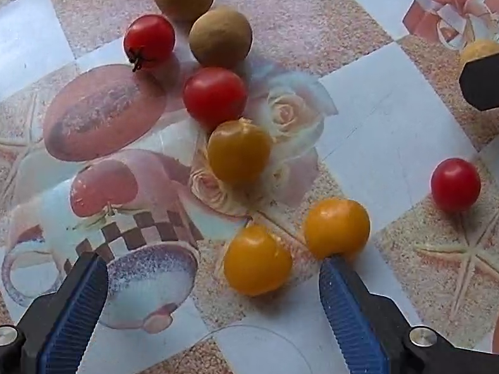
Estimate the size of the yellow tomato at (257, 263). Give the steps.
Actual span ≈ 2.2 cm
Edges: (236, 291), (279, 236)
Span in pixels = √((279 - 236)² + (291 - 236)²) = 70 px
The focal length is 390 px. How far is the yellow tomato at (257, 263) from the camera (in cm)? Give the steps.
Distance from the camera = focal length × actual span / span in pixels = 390 × 2.2 / 70 = 12.3 cm
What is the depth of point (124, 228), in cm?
13.6
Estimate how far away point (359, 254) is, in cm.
12.9
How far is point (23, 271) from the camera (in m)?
0.130
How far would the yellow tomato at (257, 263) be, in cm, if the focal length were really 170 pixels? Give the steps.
Distance from the camera = focal length × actual span / span in pixels = 170 × 2.2 / 70 = 5.3 cm
